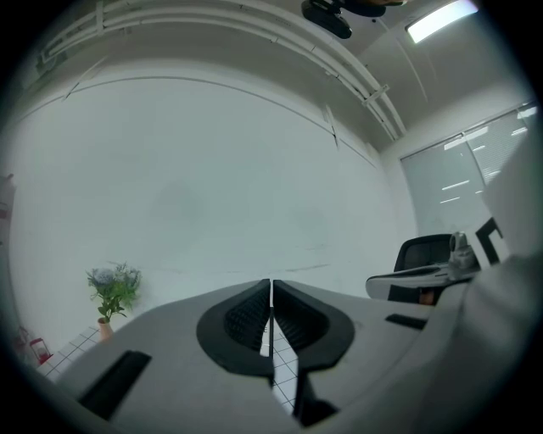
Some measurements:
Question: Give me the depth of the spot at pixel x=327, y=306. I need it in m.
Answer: I'd estimate 0.062m.

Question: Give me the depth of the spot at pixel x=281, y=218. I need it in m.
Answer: I'd estimate 0.612m.

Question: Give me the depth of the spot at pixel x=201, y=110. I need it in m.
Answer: I'd estimate 0.529m.

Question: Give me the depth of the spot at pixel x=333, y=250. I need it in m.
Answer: I'd estimate 0.735m.

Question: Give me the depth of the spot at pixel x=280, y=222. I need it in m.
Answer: I'd estimate 0.606m.

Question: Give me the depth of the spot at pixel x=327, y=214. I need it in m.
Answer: I'd estimate 0.767m.

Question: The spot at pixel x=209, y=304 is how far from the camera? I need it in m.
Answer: It's roughly 0.063m from the lens.

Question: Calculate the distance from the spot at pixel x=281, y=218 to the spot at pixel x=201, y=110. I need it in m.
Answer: Estimated: 0.734m.

